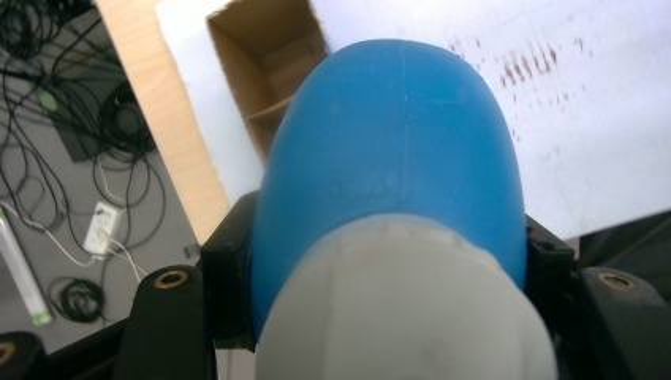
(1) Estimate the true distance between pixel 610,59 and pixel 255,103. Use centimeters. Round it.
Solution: Just about 44 centimeters.
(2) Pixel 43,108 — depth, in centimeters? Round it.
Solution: Looks like 129 centimeters.
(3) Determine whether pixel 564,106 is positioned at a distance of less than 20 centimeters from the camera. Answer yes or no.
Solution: no
